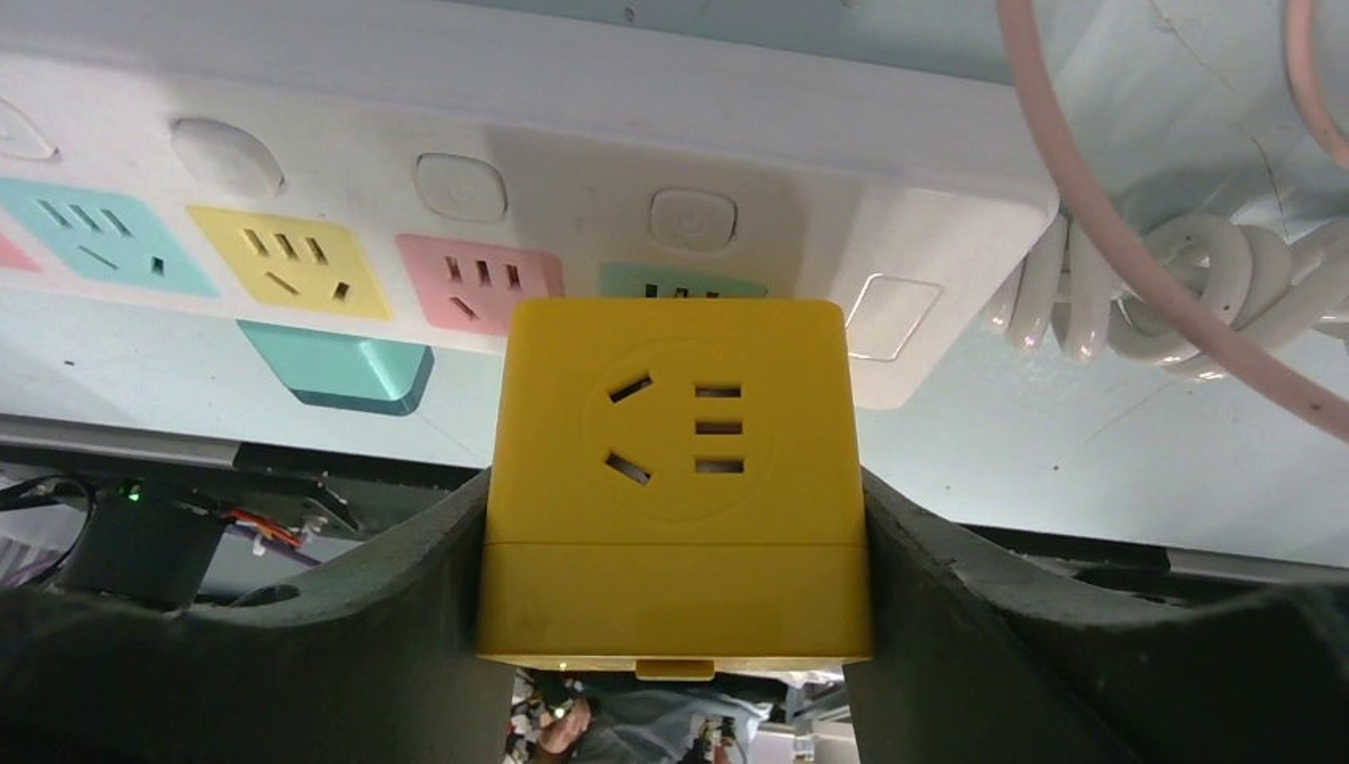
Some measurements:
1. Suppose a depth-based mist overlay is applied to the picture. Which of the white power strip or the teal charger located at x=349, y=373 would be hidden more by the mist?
the teal charger
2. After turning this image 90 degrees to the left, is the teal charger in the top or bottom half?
bottom
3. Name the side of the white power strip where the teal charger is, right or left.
left
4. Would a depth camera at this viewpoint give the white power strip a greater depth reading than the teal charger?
no
